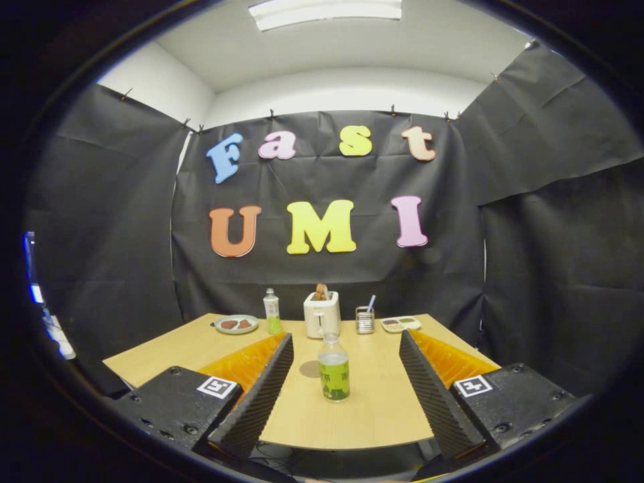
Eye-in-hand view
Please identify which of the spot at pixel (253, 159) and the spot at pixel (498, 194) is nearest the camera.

spot at pixel (498, 194)

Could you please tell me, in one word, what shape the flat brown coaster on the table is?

Round

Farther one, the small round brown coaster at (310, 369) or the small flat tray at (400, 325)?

small flat tray

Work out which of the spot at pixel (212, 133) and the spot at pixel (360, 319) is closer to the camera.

spot at pixel (360, 319)

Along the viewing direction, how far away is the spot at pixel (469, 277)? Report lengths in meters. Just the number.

0.938

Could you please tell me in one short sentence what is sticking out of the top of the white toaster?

A piece of bread is sticking out of the top of the toaster.

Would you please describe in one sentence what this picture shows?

A two-fingered gripper faces a light wooden table holding bottles, a toaster and dishes, with colorful letters spelling "Fast UMI" on the black backdrop behind it.

